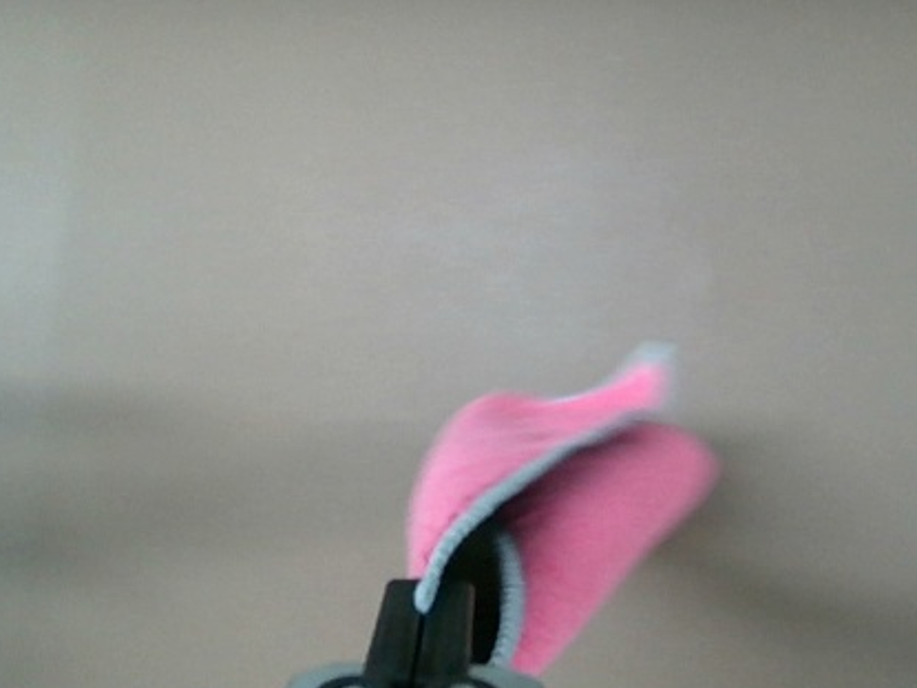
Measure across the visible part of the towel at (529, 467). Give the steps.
True size ≈ 6.1 cm
Edges: (465, 407), (635, 565)
Apparent size = √((635 − 465)² + (565 − 407)²) = 232 px
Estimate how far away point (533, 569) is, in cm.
17.9
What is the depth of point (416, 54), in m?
0.57
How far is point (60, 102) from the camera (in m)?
0.64
